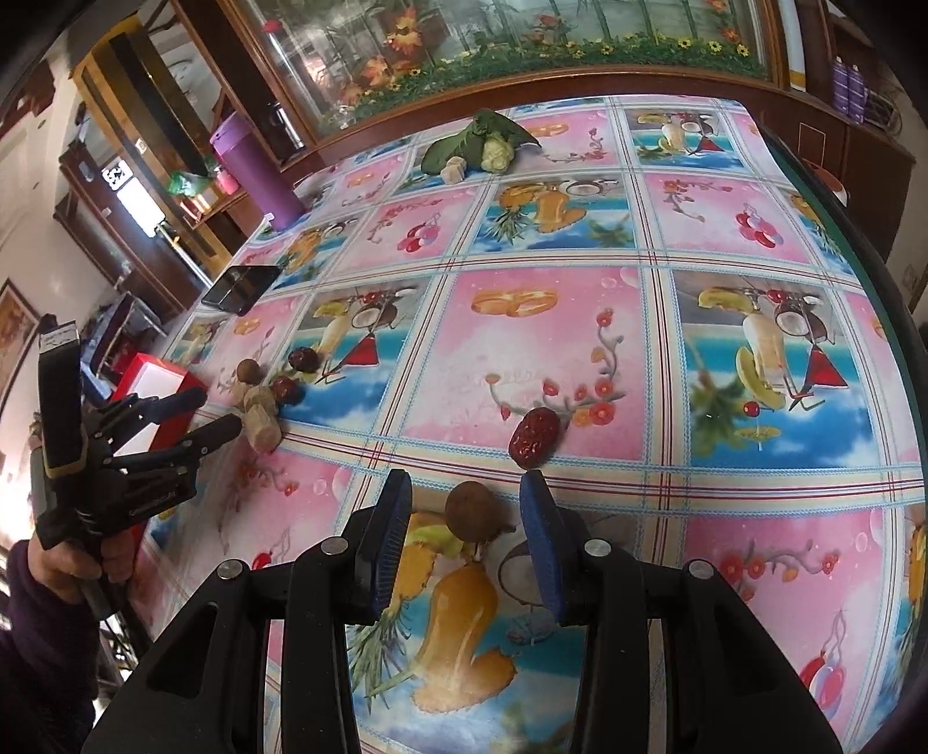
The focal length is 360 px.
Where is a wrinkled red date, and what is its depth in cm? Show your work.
Pixel: (533, 443)
Opposite edges: (521, 467), (550, 409)
Span in pixels = √((550 − 521)² + (467 − 409)²) = 65 px
Physical span ≈ 2.8 cm
Distance = focal length × physical span ÷ span in pixels = 360 × 2.8 ÷ 65 = 15.5 cm
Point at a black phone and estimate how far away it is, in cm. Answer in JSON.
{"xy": [239, 286], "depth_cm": 38.7}
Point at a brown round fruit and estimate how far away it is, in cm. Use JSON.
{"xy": [475, 514], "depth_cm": 13.7}
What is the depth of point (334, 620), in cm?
5.6
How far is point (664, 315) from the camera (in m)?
0.173
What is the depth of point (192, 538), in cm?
20.0
